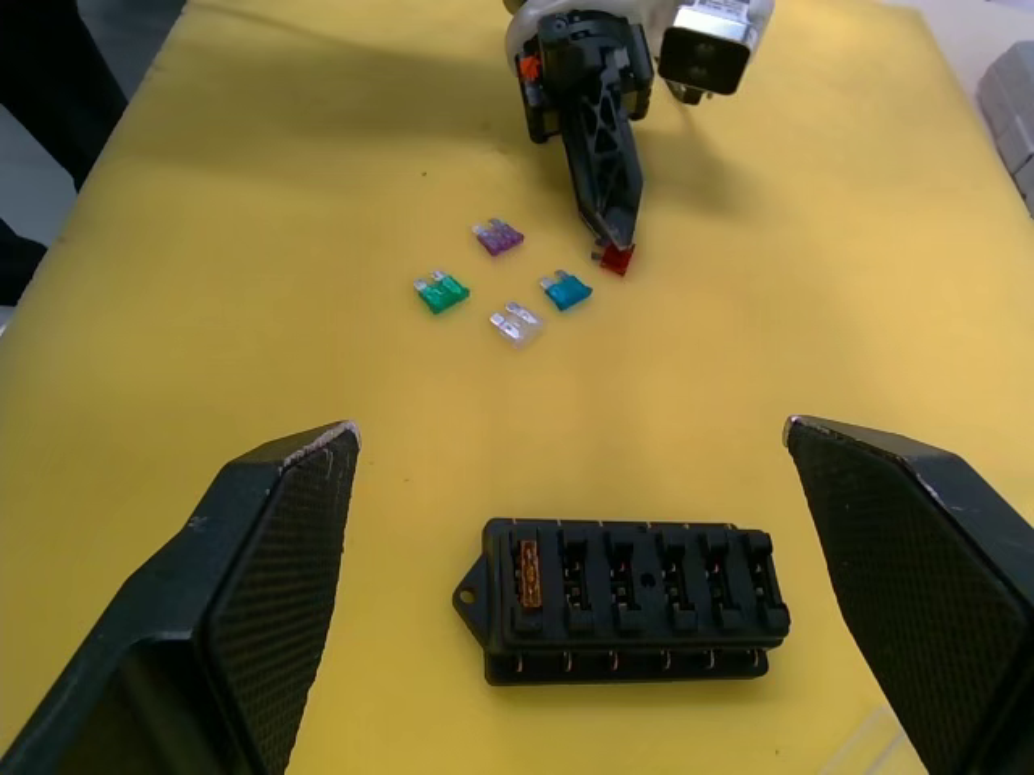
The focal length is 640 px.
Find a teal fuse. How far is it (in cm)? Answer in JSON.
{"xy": [564, 289], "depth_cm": 27.3}
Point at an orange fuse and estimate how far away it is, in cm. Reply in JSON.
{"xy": [525, 573], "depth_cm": 18.5}
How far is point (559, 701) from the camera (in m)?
0.19
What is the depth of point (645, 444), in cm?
24.3
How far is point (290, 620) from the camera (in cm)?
7.4
